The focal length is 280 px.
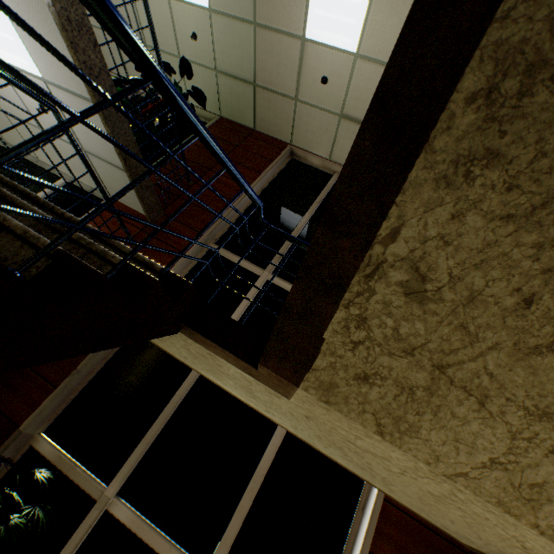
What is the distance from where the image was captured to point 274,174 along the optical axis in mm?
6199

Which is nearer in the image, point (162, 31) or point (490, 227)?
point (490, 227)

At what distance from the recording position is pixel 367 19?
425cm

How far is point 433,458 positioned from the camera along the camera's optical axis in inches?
51.8

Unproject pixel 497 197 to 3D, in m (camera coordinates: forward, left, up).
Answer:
(0.91, -0.72, 0.26)

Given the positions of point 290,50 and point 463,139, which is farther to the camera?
point 290,50

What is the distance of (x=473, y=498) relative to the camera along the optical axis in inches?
53.0

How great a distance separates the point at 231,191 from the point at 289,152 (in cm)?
193

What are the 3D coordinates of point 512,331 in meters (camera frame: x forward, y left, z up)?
(1.01, -0.86, -0.20)

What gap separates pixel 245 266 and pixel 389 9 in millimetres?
4393

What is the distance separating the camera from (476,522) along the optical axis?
5.72ft

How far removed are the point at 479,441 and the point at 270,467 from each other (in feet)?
9.45

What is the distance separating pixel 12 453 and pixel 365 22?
754 centimetres

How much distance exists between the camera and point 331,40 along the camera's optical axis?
15.3ft

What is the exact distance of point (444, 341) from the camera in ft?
3.67

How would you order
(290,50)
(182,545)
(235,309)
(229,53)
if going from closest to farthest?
(182,545) → (235,309) → (290,50) → (229,53)

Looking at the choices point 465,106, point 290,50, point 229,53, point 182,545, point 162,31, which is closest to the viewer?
point 465,106

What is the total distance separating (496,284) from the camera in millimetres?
986

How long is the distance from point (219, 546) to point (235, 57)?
310 inches

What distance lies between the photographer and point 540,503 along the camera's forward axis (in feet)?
3.90

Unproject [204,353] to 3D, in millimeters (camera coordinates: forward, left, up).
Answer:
(2236, 584, -618)

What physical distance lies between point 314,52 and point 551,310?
18.7ft

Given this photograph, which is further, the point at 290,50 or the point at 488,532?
the point at 290,50
